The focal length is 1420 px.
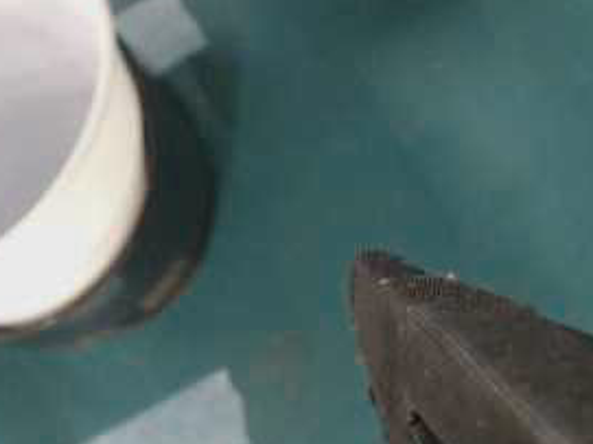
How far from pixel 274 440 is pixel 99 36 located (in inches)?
4.51

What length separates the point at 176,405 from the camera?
0.331m

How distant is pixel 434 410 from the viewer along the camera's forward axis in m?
0.128

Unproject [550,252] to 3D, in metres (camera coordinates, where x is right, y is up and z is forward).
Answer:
(0.056, -0.007, 0.324)

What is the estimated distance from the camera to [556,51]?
33.0cm

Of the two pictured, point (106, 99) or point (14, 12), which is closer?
point (106, 99)

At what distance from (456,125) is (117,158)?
0.102m

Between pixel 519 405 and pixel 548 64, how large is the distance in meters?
0.233

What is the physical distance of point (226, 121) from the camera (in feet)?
1.114

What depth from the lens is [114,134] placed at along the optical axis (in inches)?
9.90

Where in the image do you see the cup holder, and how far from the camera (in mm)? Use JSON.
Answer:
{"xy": [169, 191], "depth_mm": 299}

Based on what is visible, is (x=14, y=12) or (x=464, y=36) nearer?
(x=14, y=12)

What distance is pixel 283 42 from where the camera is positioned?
34.0cm

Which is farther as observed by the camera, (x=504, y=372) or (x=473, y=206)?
(x=473, y=206)

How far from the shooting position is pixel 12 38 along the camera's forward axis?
0.272 m

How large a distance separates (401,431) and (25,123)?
15.0 cm

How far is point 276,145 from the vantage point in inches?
13.26

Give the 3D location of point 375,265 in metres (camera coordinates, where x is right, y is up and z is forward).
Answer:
(0.008, -0.005, 0.150)
